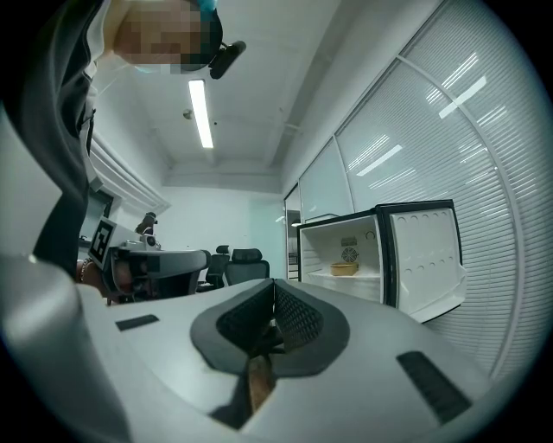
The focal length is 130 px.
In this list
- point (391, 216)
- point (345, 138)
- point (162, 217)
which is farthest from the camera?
point (162, 217)

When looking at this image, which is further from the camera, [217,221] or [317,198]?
[217,221]

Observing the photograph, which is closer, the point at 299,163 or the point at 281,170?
the point at 299,163

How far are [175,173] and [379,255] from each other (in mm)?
4077

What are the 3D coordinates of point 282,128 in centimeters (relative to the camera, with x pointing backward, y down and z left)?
(-229.9, -176.9, -12.2)

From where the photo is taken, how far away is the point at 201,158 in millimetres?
2973

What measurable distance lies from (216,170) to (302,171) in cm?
225.1

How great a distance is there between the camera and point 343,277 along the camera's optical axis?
51.6 cm

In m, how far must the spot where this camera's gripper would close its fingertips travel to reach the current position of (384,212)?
0.469

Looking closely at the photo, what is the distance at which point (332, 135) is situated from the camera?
1394 millimetres

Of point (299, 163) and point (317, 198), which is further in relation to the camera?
point (299, 163)

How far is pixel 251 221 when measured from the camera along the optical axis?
115.46 inches

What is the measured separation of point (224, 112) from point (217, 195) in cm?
179.2

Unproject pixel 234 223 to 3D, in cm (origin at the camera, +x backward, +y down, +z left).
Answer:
(-282.5, 13.8, 92.3)

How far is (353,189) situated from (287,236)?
6.681 feet

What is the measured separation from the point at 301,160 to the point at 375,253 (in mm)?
2145

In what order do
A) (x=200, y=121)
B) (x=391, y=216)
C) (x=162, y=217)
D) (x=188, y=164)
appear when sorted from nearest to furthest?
1. (x=391, y=216)
2. (x=200, y=121)
3. (x=162, y=217)
4. (x=188, y=164)

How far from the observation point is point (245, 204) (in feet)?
9.898

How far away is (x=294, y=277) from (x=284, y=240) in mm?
864

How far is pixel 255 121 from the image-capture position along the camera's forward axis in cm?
227.2

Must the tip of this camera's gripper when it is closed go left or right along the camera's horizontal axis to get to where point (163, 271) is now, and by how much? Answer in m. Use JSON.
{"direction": "left", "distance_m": 0.112}

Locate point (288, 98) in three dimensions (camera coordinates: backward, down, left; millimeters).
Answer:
(-1696, -1959, -200)

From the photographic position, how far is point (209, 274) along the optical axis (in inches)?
79.86

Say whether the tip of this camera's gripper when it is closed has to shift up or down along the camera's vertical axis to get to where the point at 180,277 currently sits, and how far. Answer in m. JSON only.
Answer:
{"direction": "down", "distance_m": 0.029}

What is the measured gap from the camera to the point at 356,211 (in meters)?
1.083

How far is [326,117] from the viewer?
4.868 ft

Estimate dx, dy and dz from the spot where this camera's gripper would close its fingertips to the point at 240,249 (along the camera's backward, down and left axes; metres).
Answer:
(-1.318, 0.311, 0.394)
